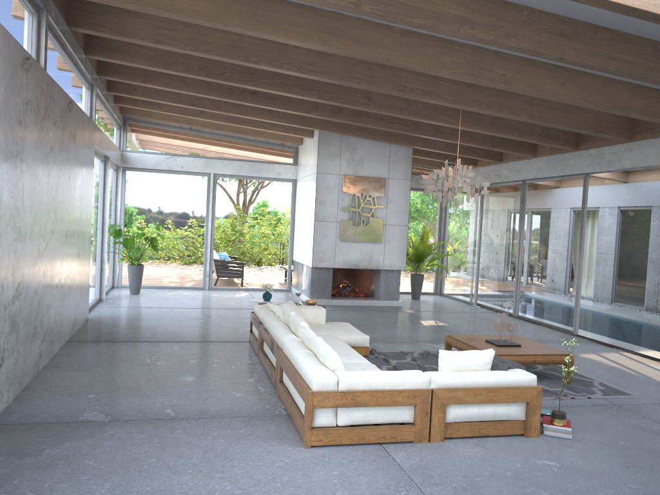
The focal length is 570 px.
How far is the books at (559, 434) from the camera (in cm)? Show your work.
Edge pixels: (543, 432), (572, 436)
Real size ≈ 24.8 cm
Size in the image = √((572 - 543)² + (436 - 432)²) = 29 px
Depth = focal length · real size / size in the image = 570 · 24.8 / 29 = 487.4 cm
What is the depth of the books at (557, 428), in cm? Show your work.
Edge pixels: (543, 428), (571, 426)
Real size ≈ 23.9 cm
Size in the image = √((571 - 543)² + (428 - 426)²) = 28 px
Depth = focal length · real size / size in the image = 570 · 23.9 / 28 = 486.5 cm
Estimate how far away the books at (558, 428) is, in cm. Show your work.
Edge pixels: (543, 423), (571, 427)
Real size ≈ 24.2 cm
Size in the image = √((571 - 543)² + (427 - 423)²) = 28 px
Depth = focal length · real size / size in the image = 570 · 24.2 / 28 = 492.6 cm
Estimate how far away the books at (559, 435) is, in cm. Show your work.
Edge pixels: (543, 433), (572, 437)
Real size ≈ 24.7 cm
Size in the image = √((572 - 543)² + (437 - 433)²) = 29 px
Depth = focal length · real size / size in the image = 570 · 24.7 / 29 = 485.5 cm
